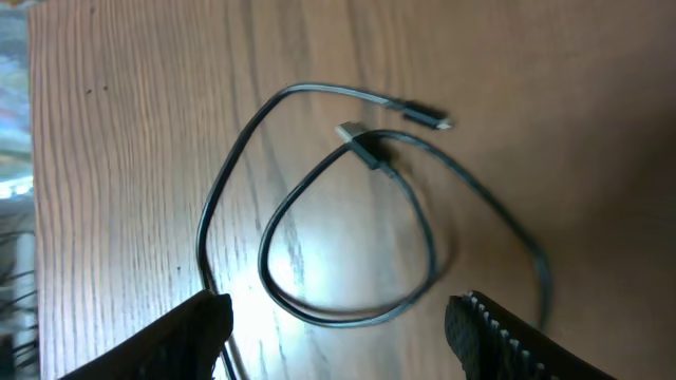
> Can you estimate how far the point at (26, 112) is from the point at (396, 182)? I need it in centimetres.
30.2 cm
> How far back from the lens is the point at (26, 112)? I need it in centimetres.
27.5 cm
> What's the distance from my viewpoint to the point at (256, 346)? I need it in centimetres.
21.0 cm
> Determine whether the point at (429, 148) is located at a distance greater than 11 cm from the camera. (Y/N)
Y
> Guess how far the point at (216, 23) is from the lens. I need it in centimetres.
23.6 cm
